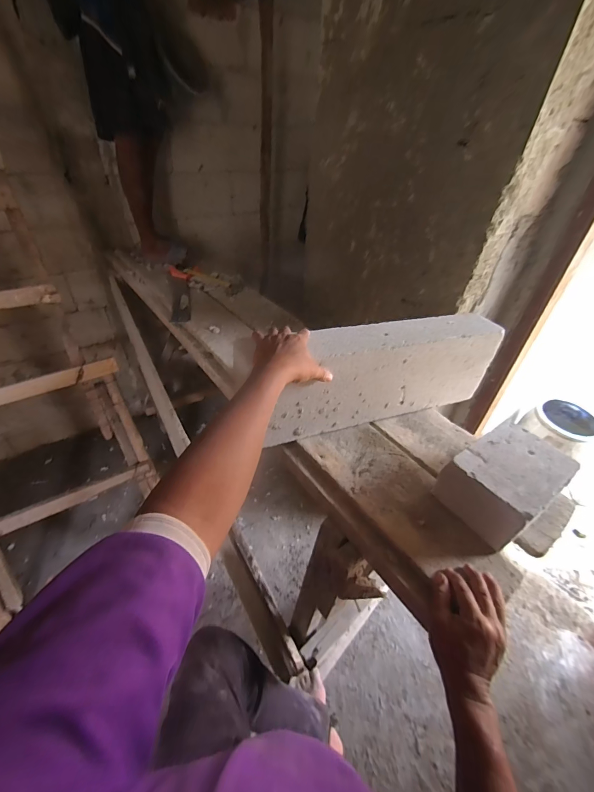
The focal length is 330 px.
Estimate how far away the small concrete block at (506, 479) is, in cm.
57.5
